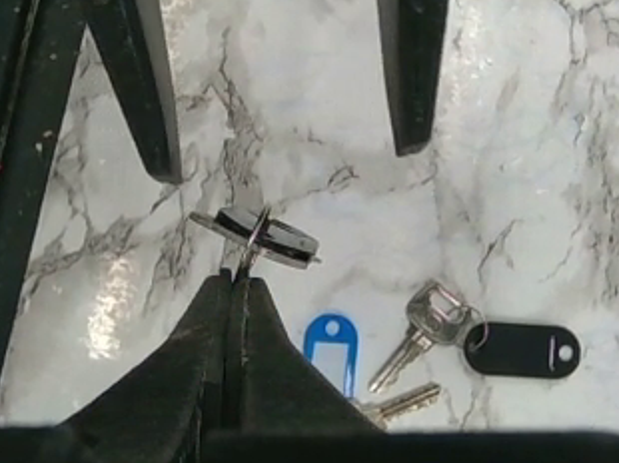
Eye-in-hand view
(1) If a robot correctly reported which side of the small blue-tagged key at pixel (332, 334) the black oval-tagged key at pixel (524, 350) is on, what did it report, left or right?
Solution: right
(2) If the black oval-tagged key at pixel (524, 350) were in the middle of the frame, which direction, right or left, would the camera turn to put the small blue-tagged key at pixel (332, 334) there instead?
Solution: left
